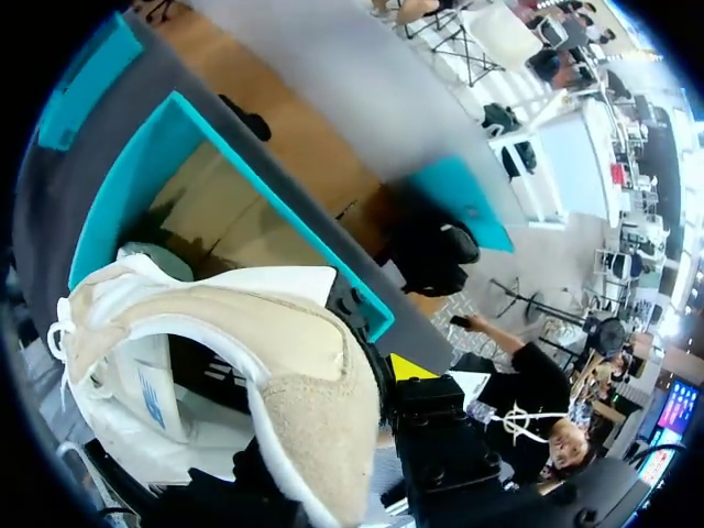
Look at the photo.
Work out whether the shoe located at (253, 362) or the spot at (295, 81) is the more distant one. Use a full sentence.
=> Comparing the spot at (295, 81) and the shoe located at (253, 362), the more distant object is the spot at (295, 81).
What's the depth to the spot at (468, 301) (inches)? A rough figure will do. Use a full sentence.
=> The distance between the lens and the spot at (468, 301) is 60in.
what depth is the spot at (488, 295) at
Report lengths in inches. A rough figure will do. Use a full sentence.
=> Seen from the camera, the spot at (488, 295) lies at a depth of 62in.
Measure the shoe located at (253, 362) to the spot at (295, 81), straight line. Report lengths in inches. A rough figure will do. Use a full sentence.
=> As the crow flies, the shoe located at (253, 362) to the spot at (295, 81) is 47in.
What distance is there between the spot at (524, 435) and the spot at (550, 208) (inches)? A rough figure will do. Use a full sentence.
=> Between the spot at (524, 435) and the spot at (550, 208), the distance is 37in.
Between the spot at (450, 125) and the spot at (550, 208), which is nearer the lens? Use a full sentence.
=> For the spot at (550, 208) versus the spot at (450, 125), closer to the camera is the spot at (450, 125).
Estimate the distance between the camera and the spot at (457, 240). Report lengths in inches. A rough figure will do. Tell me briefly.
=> The spot at (457, 240) lies at roughly 36in from the camera.
